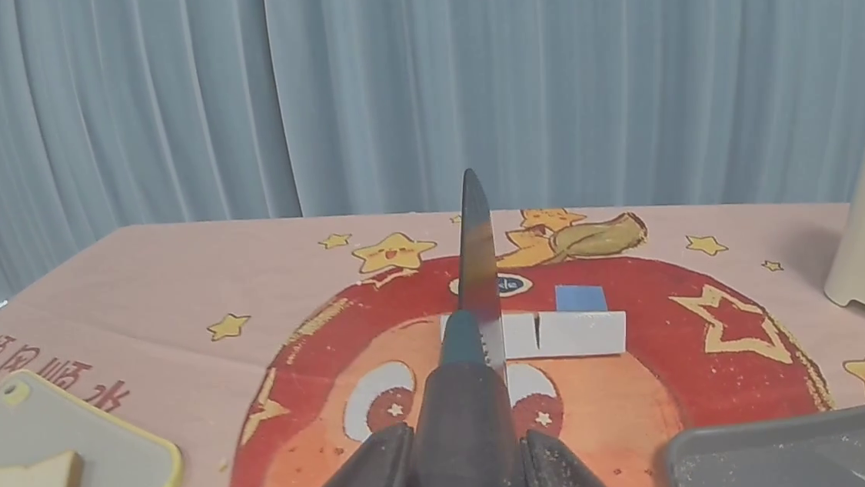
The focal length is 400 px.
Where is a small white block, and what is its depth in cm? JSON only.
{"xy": [565, 334], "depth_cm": 23.8}
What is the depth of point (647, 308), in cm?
27.9
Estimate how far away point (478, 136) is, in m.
0.94
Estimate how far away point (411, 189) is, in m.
1.03
